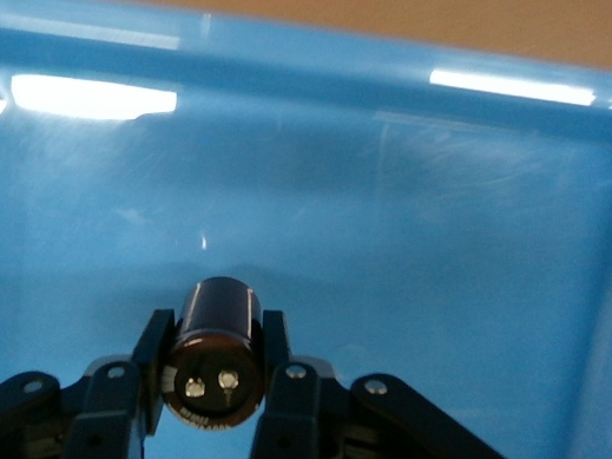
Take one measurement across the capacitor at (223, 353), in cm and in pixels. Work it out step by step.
Actual size ≈ 2.6 cm
Endpoints: (169, 353), (261, 353)
Size in pixels = 261 - 169 = 92 px
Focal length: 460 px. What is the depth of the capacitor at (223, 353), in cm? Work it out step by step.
Depth = focal length * actual size / size in pixels = 460 * 2.6 / 92 = 13.0 cm
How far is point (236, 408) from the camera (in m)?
0.125
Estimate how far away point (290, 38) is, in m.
0.154
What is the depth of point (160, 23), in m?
0.151
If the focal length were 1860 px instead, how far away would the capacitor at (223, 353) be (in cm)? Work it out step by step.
Depth = focal length * actual size / size in pixels = 1860 * 2.6 / 92 = 52.6 cm
